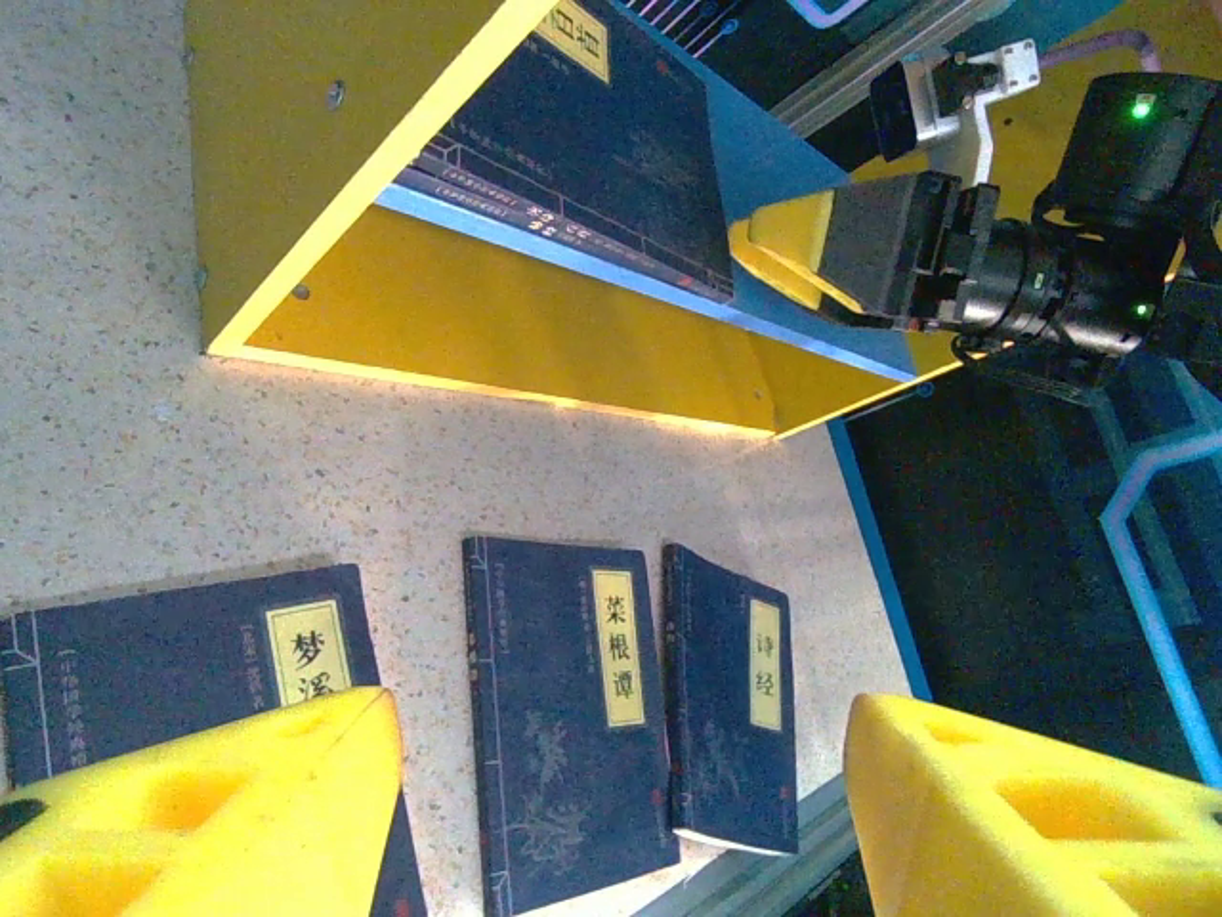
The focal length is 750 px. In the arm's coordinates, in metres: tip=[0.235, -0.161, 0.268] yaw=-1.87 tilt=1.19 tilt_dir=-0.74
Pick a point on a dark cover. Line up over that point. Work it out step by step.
Dark cover: pixel (583, 134)
Where the gripper would land: (70, 822)
Offset right in the picture ≈ 0.059 m
Offset up in the picture ≈ 0.249 m
Picture right, in the arm's axes = (cos(yaw), sin(yaw)) = (cos(-1.87), sin(-1.87)) = (-0.295, -0.956)
Picture up, in the arm's axes = (-sin(yaw), cos(yaw)) = (0.956, -0.295)
Move = offset right · picture right + offset up · picture up = 0.059 · (-0.295, -0.956) + 0.249 · (0.956, -0.295) = (0.221, -0.130) m
New position = tip + move = (0.235, -0.161) + (0.221, -0.130) = (0.456, -0.291) m
Length of the move = √(0.221² + (-0.130)²) = 0.256 m
Already lined up (within 0.02 m)? 0.256 ≥ 0.02, so no
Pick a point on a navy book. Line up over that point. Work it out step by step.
Navy book: pixel (562, 654)
Where the gripper would land: (70, 822)
Offset right in the picture ≈ 0.207 m
Offset up in the picture ≈ 0.097 m
Picture right, in the arm's axes = (cos(yaw), sin(yaw)) = (cos(-1.87), sin(-1.87)) = (-0.295, -0.956)
Picture up, in the arm's axes = (-sin(yaw), cos(yaw)) = (0.956, -0.295)
Move = offset right · picture right + offset up · picture up = 0.207 · (-0.295, -0.956) + 0.097 · (0.956, -0.295) = (0.032, -0.227) m
New position = tip + move = (0.235, -0.161) + (0.032, -0.227) = (0.267, -0.388) m
Length of the move = √(0.032² + (-0.227)²) = 0.229 m
Already lined up (within 0.02 m)? 0.229 ≥ 0.02, so no
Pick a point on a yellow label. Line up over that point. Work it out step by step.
Yellow label: pixel (613, 583)
Where the gripper would land: (70, 822)
Offset right in the picture ≈ 0.243 m
Offset up in the picture ≈ 0.148 m
Picture right, in the arm's axes = (cos(yaw), sin(yaw)) = (cos(-1.87), sin(-1.87)) = (-0.295, -0.956)
Picture up, in the arm's axes = (-sin(yaw), cos(yaw)) = (0.956, -0.295)
Move = offset right · picture right + offset up · picture up = 0.243 · (-0.295, -0.956) + 0.148 · (0.956, -0.295) = (0.070, -0.276) m
New position = tip + move = (0.235, -0.161) + (0.070, -0.276) = (0.305, -0.437) m
Length of the move = √(0.070² + (-0.276)²) = 0.285 m
Already lined up (within 0.02 m)? 0.285 ≥ 0.02, so no
